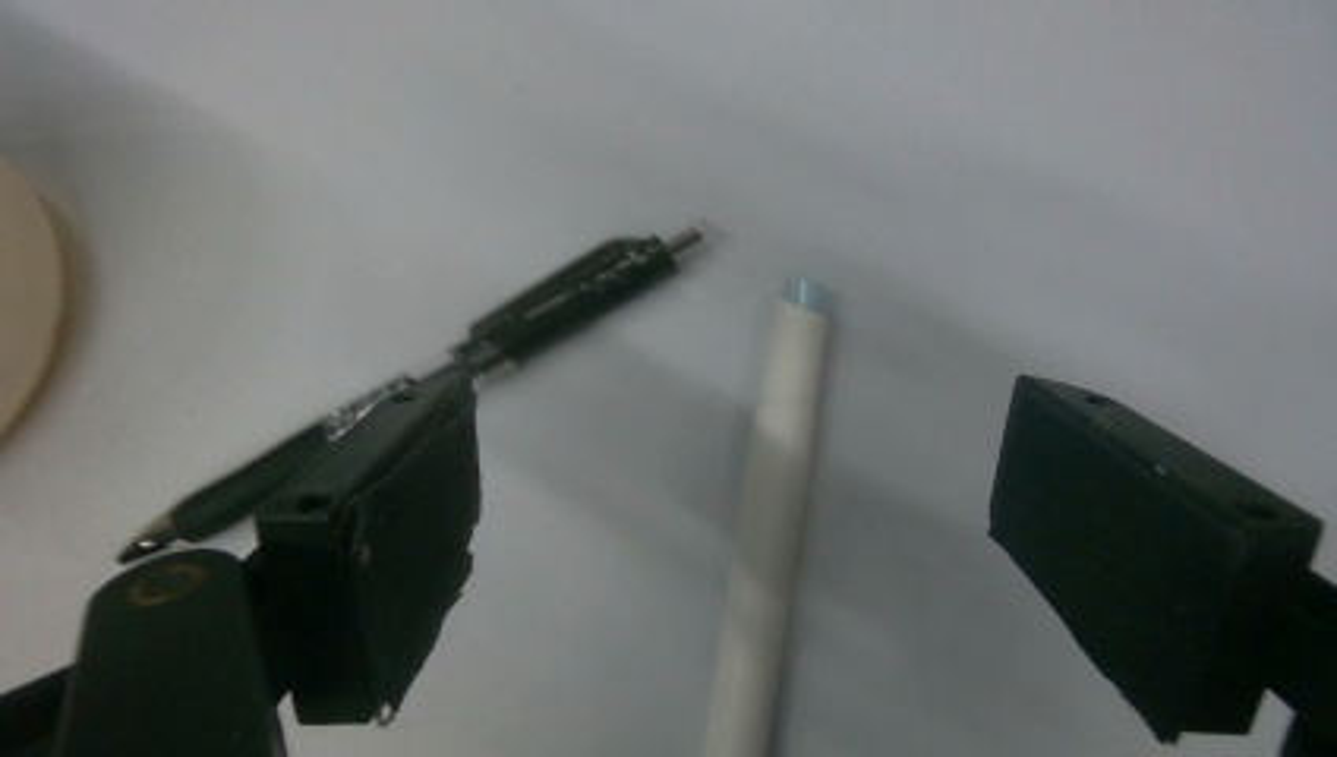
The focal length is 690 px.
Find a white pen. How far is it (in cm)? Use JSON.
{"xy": [770, 506], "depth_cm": 14.9}
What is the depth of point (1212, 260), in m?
0.155
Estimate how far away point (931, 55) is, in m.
0.171
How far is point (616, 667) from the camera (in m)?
0.146
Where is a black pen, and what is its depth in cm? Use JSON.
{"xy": [474, 348], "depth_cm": 15.4}
